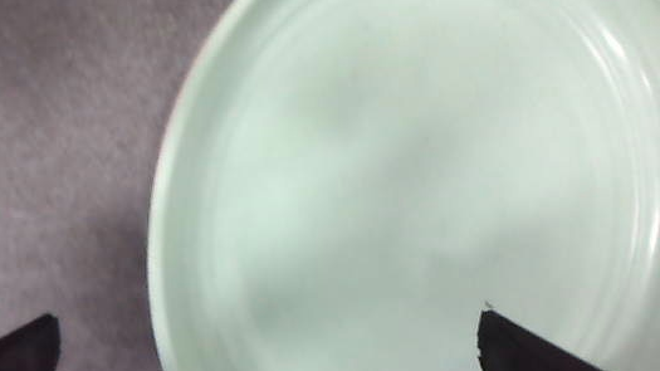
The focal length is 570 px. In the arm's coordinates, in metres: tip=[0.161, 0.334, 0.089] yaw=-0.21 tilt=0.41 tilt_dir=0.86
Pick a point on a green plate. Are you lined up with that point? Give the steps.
Green plate: at (407, 184)
Spot straight below the gripper: (232, 286)
Offset right in the picture ~ 0.065 m
Offset up in the picture ~ 0.033 m
Picture right, in the arm's axes = (cos(yaw), sin(yaw)) = (cos(-0.21), sin(-0.21)) = (0.978, -0.208)
Picture up, in the arm's axes = (-sin(yaw), cos(yaw)) = (0.208, 0.978)
Move = offset right * picture right + offset up * picture up = 0.065 * (0.978, -0.208) + 0.033 * (0.208, 0.978) = (0.070, 0.019) m
Target = tip + move = (0.161, 0.334) + (0.070, 0.019) = (0.231, 0.353) m
Distance to move = sqrt(0.070**2 + 0.019**2) = 0.073 m
Lined up (within 0.02 m)? 0.073 >= 0.02, so no
